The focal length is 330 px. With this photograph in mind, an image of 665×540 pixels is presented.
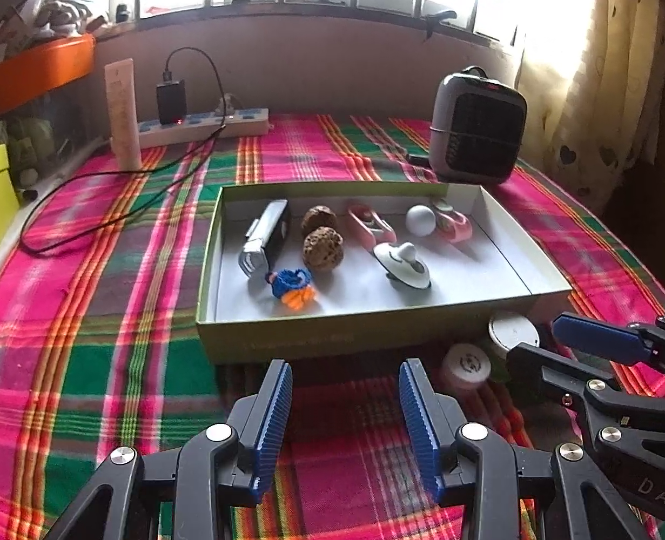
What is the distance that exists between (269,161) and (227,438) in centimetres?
35.6

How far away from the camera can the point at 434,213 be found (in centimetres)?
28.5

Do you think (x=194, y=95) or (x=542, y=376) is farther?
(x=194, y=95)

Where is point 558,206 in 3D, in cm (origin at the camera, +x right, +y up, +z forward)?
(31.6, 9.3, 38.5)

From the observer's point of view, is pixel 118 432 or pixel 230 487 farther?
pixel 118 432

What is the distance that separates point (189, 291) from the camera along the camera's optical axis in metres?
0.216

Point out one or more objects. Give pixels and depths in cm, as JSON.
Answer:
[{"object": "plaid tablecloth", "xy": [75, 364], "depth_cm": 16.0}, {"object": "blue-and-orange trinket", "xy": [294, 285], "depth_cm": 19.4}, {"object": "pink clip", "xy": [368, 229], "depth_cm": 25.1}, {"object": "white round toy", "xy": [405, 264], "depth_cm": 21.7}, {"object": "green-sided box", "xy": [345, 335], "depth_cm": 17.1}, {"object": "white ball", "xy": [421, 220], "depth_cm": 26.9}]

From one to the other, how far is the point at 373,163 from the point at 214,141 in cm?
22.5

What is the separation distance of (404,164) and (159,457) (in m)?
0.399

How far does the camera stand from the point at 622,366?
182 millimetres

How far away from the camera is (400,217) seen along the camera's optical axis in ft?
0.982

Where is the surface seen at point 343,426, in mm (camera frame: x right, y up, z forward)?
(5, -78, 155)

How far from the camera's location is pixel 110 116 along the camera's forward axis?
31.1 centimetres

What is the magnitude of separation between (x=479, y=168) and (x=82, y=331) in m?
0.432

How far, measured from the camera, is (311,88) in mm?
580

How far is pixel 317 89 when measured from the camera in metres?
0.584

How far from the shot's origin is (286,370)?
0.112 metres

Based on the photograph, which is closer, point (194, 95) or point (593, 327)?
point (593, 327)
